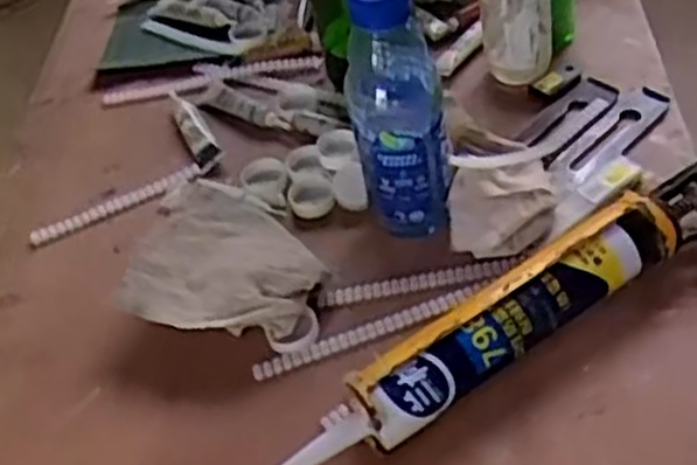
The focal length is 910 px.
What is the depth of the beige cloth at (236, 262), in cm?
64.0
